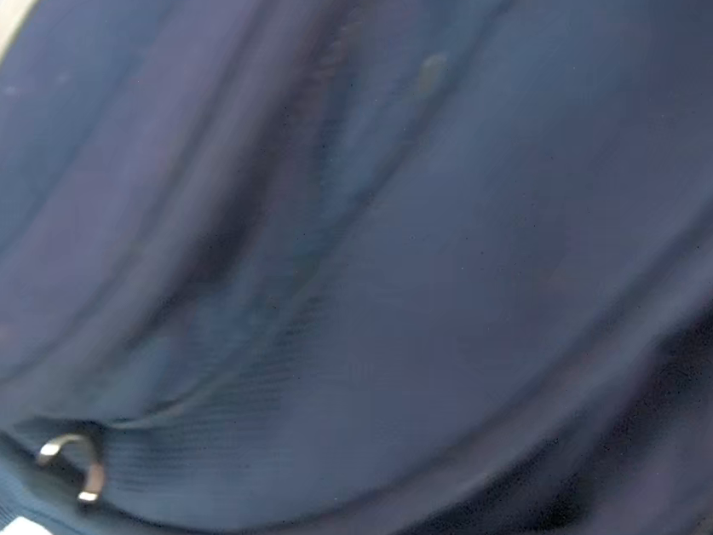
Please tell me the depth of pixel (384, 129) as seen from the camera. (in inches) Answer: It's about 2.8 inches away.
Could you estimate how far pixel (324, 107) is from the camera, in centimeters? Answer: Approximately 7.1 centimeters.
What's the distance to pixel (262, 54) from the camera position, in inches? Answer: Pixel (262, 54) sits about 2.6 inches away.
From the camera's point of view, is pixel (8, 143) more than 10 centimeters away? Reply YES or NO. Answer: NO
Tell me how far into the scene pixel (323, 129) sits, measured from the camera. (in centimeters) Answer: Roughly 7.1 centimeters.
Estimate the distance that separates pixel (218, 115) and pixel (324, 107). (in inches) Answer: Roughly 0.5 inches.
